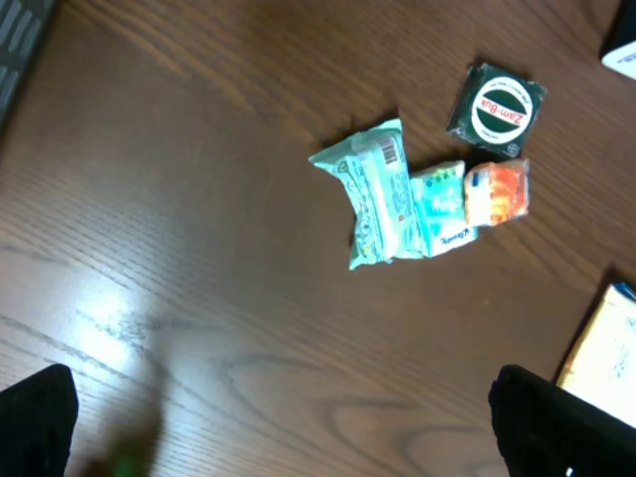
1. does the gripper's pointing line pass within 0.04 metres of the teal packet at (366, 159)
no
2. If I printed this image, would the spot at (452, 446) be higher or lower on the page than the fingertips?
lower
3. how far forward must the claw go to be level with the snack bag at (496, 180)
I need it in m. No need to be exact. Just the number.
0.27
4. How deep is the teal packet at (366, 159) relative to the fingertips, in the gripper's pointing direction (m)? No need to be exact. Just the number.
0.27
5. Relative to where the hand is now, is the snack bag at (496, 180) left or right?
right
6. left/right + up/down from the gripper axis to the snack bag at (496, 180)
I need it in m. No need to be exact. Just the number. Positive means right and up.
(0.18, -0.04)
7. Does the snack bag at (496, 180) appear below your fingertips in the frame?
no
